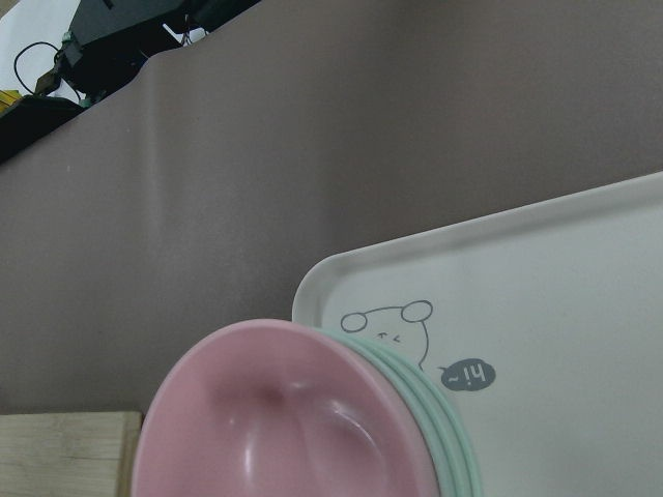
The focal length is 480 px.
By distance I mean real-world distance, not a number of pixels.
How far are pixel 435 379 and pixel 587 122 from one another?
6.29 inches

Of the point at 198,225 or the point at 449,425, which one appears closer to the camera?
the point at 449,425

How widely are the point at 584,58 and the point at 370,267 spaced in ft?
0.556

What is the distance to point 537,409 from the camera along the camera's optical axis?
0.744 feet

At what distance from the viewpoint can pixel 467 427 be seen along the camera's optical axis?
24.0 centimetres

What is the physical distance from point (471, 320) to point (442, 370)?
0.031m

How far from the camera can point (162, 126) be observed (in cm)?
47.7

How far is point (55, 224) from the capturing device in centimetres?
53.8

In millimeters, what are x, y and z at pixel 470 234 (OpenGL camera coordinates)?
(77, 7, -267)

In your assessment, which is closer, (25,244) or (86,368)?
(86,368)

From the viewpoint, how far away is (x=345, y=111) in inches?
13.85

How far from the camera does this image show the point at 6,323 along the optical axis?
1.739ft

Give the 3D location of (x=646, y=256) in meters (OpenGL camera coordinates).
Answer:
(0.146, -0.004, -0.222)

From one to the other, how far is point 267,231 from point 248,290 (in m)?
0.046

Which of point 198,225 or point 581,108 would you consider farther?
point 198,225

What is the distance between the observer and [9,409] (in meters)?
0.478

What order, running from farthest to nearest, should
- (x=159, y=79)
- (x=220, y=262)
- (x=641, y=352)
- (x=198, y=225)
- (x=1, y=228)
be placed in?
(x=1, y=228) > (x=159, y=79) > (x=198, y=225) > (x=220, y=262) > (x=641, y=352)

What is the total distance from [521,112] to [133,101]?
0.416 metres

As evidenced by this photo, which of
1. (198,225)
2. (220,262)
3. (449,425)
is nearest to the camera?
(449,425)

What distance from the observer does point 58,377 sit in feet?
1.471

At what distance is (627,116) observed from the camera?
0.247 metres

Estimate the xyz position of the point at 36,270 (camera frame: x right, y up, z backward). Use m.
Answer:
(-0.327, -0.026, -0.529)

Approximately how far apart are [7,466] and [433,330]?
41.6 cm
